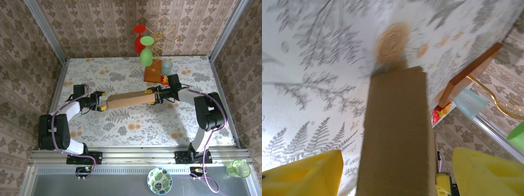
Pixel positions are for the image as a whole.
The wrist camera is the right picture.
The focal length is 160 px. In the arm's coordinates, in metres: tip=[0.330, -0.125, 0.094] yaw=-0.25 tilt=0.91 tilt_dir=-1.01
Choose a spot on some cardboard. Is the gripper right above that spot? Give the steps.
Cardboard: at (397, 134)
Spot straight below the gripper: (328, 82)
Error right in the picture ≈ 0.013 m
Error up in the picture ≈ -0.020 m
Picture right, in the arm's axes = (cos(yaw), sin(yaw)) = (cos(-0.25), sin(-0.25)) = (0.969, -0.247)
Picture up, in the arm's axes = (-sin(yaw), cos(yaw)) = (0.247, 0.969)
Move = error right × picture right + error up × picture up = 0.013 × (0.969, -0.247) + (-0.020) × (0.247, 0.969) = (0.008, -0.023) m
New position = tip + move = (0.330, -0.125) + (0.008, -0.023) = (0.338, -0.148) m
Length of the move = √(0.008² + (-0.023)²) = 0.024 m
Lined up (within 0.02 m)? 0.024 ≥ 0.02, so no
